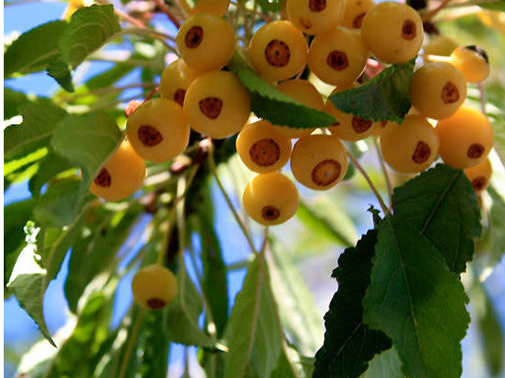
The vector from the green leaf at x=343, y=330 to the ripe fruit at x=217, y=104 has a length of 1.8 inches.
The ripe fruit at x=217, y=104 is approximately 0.4 inches in width.
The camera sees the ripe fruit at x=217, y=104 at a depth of 7.4 inches.
